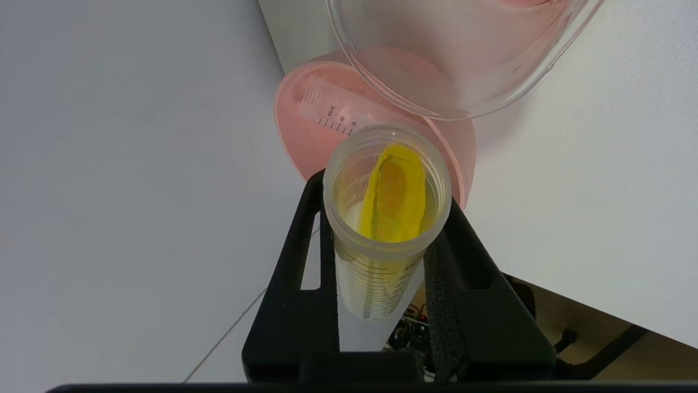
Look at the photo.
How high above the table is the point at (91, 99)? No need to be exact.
Its height is 0.16 metres.
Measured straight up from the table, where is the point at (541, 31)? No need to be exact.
It's 0.00 metres up.
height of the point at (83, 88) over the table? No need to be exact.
It's 0.16 metres up.
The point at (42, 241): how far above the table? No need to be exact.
It's 0.23 metres up.
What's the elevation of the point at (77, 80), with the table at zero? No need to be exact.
Its height is 0.15 metres.
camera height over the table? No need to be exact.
The camera is at 0.21 metres.
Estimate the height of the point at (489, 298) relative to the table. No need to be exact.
Its height is 0.17 metres.
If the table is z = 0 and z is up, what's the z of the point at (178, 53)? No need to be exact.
Its height is 0.09 metres.
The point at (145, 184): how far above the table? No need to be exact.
Its height is 0.16 metres.
